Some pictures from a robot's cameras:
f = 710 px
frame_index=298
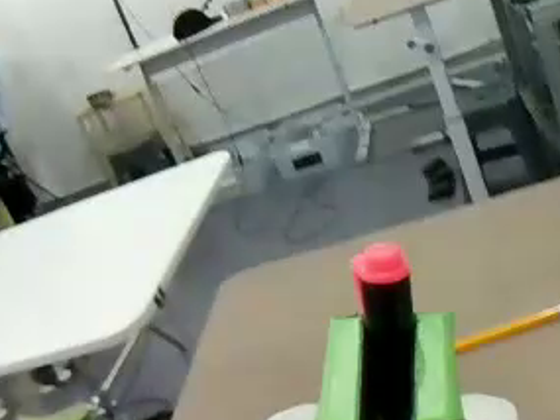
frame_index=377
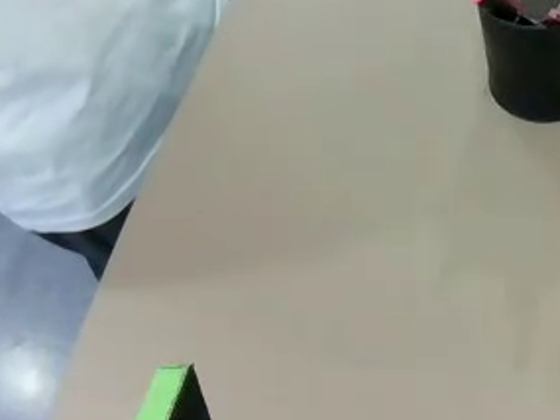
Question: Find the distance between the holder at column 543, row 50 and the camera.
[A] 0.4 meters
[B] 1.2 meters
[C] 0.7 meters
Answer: [A]

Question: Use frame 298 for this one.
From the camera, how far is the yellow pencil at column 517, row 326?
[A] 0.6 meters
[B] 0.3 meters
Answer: [A]

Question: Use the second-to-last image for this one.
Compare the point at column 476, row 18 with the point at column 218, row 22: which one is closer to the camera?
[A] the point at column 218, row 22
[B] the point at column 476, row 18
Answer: [A]

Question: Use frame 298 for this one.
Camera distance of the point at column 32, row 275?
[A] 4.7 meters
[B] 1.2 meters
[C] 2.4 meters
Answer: [B]

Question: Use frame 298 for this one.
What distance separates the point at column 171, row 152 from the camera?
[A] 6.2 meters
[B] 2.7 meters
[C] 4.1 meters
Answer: [C]

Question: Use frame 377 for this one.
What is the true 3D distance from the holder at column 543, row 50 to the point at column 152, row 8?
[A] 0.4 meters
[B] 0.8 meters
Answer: [A]

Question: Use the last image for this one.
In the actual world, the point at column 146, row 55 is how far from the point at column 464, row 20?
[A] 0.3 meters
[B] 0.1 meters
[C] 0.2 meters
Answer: [A]

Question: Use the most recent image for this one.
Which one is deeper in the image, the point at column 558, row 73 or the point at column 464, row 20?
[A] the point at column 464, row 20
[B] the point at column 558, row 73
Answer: [A]

